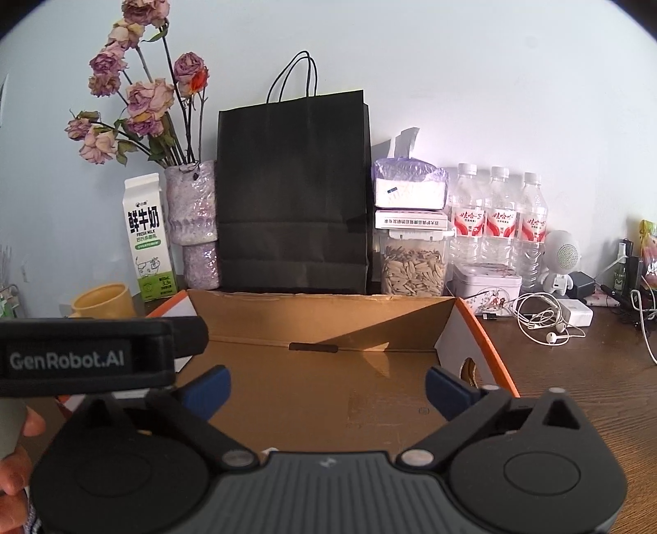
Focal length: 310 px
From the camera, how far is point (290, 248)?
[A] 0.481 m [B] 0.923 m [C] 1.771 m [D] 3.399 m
A
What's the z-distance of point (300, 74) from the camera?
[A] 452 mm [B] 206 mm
A
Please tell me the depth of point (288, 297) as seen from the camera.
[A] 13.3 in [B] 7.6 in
A
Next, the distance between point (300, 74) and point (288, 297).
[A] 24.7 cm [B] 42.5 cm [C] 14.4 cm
B
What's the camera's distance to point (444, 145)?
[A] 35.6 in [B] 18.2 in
B
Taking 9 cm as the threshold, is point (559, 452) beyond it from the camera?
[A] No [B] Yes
A
